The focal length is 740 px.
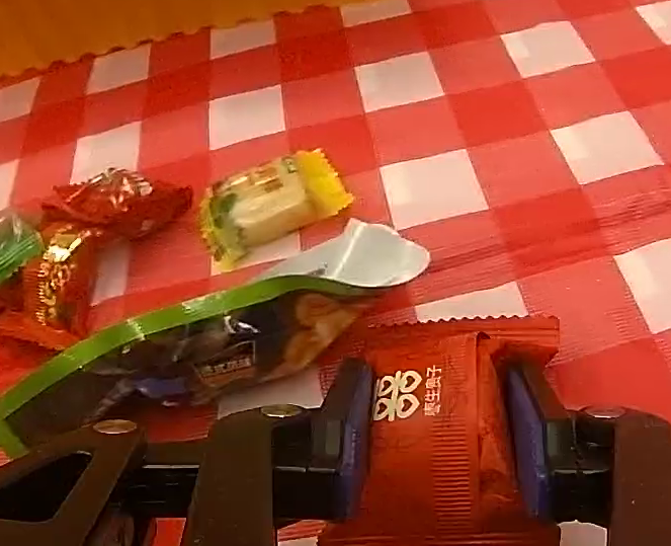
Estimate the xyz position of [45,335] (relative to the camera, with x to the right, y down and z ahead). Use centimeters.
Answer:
(-8.6, 2.0, 21.1)

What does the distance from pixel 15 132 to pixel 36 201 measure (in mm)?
51

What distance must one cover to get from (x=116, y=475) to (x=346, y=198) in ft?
0.487

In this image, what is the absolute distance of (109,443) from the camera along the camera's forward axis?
0.092 meters

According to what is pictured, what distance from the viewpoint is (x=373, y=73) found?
10.45 inches

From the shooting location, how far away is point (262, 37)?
294mm

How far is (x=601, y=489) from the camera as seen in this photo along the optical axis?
0.091 metres

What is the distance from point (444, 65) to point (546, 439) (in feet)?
0.621

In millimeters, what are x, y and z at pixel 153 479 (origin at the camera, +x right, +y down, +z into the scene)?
(-23, 26, 90)

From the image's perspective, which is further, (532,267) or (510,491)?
(532,267)

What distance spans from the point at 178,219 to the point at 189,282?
1.07 inches

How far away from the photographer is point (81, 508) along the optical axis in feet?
0.246

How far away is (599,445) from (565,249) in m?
0.112

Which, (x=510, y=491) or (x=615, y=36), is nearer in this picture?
(x=510, y=491)

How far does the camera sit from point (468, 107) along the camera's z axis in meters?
0.243

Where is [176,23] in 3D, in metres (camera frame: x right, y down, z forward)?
(-0.069, -0.103, 0.302)

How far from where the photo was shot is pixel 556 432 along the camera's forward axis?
0.099 metres

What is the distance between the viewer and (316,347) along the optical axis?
0.185 m

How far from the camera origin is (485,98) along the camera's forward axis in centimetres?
24.5

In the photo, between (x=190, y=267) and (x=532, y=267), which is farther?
(x=190, y=267)

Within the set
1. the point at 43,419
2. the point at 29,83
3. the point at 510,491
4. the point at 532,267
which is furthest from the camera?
the point at 29,83

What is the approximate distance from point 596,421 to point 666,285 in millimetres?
104

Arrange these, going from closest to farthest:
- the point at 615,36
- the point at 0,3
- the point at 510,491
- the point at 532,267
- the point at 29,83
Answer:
the point at 510,491 < the point at 532,267 < the point at 615,36 < the point at 0,3 < the point at 29,83
